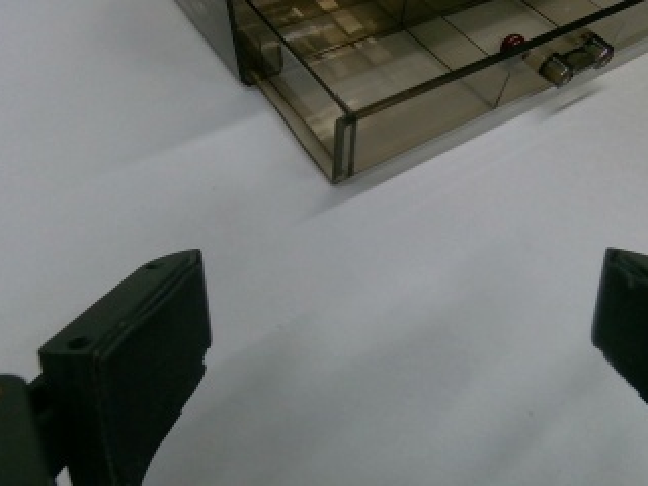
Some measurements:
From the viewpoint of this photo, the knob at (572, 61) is 17 centimetres away.
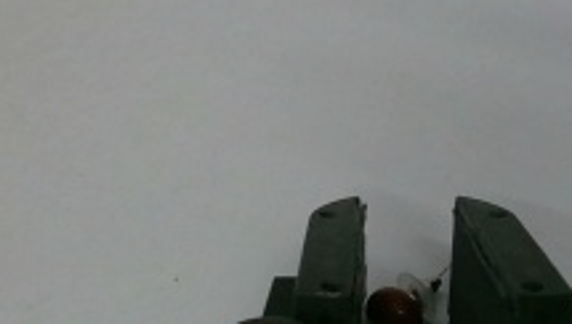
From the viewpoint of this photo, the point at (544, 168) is 12 centimetres away.
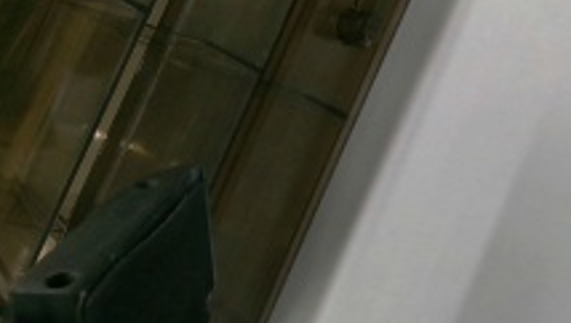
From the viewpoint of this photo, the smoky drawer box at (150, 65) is 14 centimetres away.
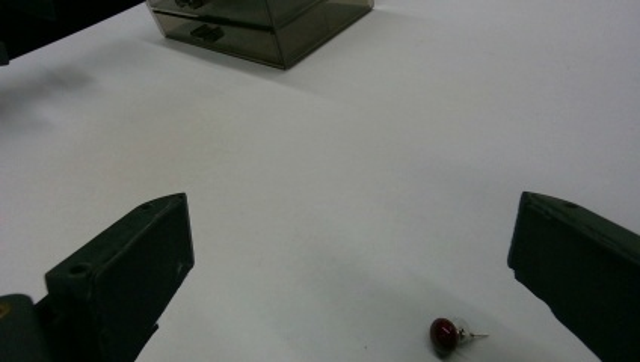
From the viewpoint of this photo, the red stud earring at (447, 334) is 11 centimetres away.
